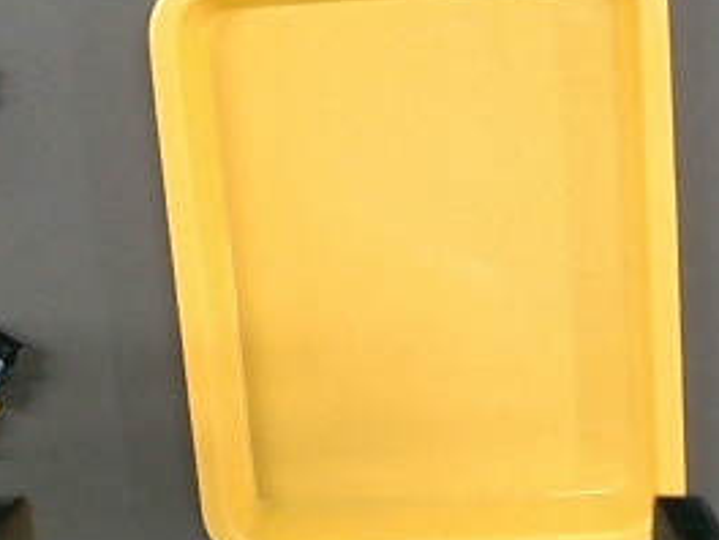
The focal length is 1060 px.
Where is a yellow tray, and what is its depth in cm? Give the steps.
Location: (423, 255)
Edge pixels: (175, 271), (679, 243)
Apparent size = √((679 - 175)² + (271 - 243)²) = 505 px
Physical size ≈ 26.5 cm
Distance from the camera = focal length × physical size / apparent size = 1060 × 26.5 / 505 = 55.6 cm
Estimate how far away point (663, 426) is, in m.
0.563
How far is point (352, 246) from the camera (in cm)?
58.2
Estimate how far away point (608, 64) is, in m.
0.559
